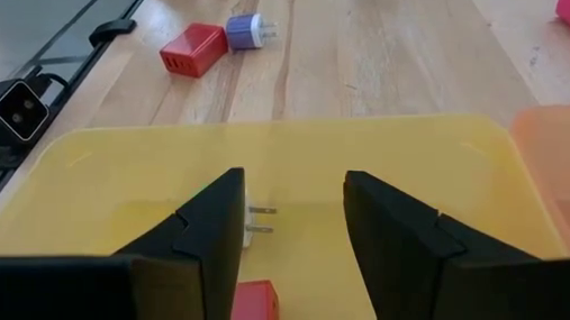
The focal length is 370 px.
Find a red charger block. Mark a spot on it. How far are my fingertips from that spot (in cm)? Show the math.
Where the fingertips would meet: pixel (294, 182), depth ≈ 10.9 cm
Red charger block: pixel (192, 52), depth ≈ 34.7 cm
Forward = object depth - fingertip depth = 34.7 - 10.9 = 23.8 cm
Right of the fingertips ≈ -7.4 cm
Down from the fingertips ≈ -8.4 cm
Straight-line distance = √(forward² + right² + down²) = √(23.8² + (-7.4)² + (-8.4)²) = 26.3 cm
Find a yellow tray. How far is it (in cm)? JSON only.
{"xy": [112, 179], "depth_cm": 24.5}
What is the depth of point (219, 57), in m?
0.377
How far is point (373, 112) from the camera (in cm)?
28.3
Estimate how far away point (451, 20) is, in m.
0.351
